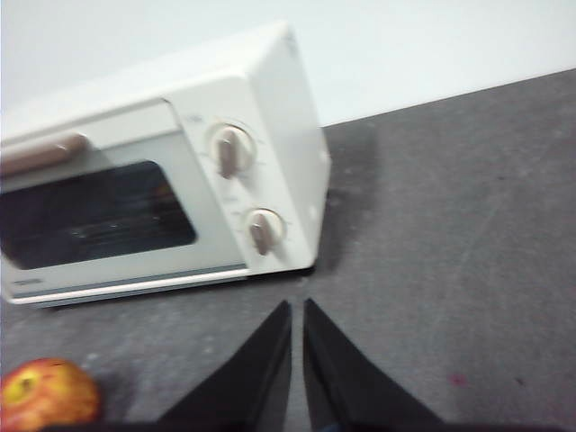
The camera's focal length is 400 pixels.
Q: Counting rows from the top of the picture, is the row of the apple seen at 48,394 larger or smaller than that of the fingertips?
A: larger
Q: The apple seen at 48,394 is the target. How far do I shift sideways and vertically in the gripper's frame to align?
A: 17.3 centimeters left / 14.7 centimeters down
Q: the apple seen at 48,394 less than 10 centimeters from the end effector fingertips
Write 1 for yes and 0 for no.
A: 0
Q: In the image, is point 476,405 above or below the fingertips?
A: below
